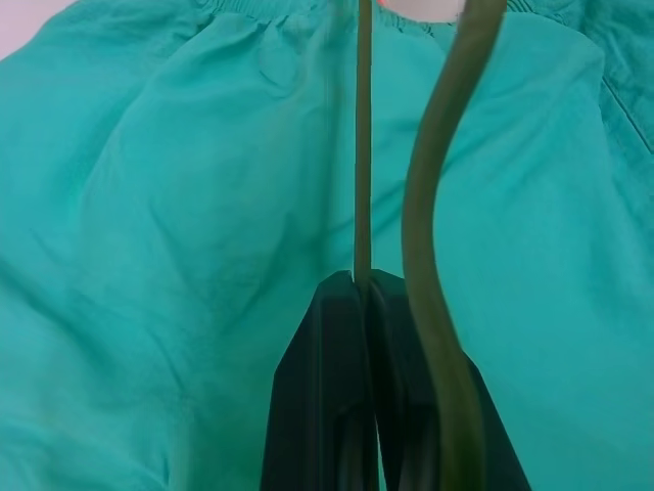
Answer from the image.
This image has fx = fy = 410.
**Question:** Can you tell how far the point at (260, 116) is from the camera in millimetres? Format: JSON
**Answer:** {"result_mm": 190}

**Question:** closest to cam between the point at (46, 460) and the point at (102, 93)? Format: JSON
**Answer:** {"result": "point at (46, 460)"}

**Question:** Camera-wise, the point at (64, 212) or the point at (624, 331), which is closer? Format: JSON
**Answer:** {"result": "point at (624, 331)"}

**Question:** Depth reading at the point at (568, 416) in millimetres? Format: JSON
**Answer:** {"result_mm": 157}

**Question:** what is distance between the point at (260, 116) and the point at (568, 416)
(in millimetres) Format: JSON
**Answer:** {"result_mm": 184}

**Question:** What's the camera's distance to the point at (639, 295) in millimetres? Format: JSON
**Answer:** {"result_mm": 166}

**Question:** Measure how far the point at (624, 331) and the point at (639, 295) are from each other. (in millimetres) Format: JSON
**Answer:** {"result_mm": 17}

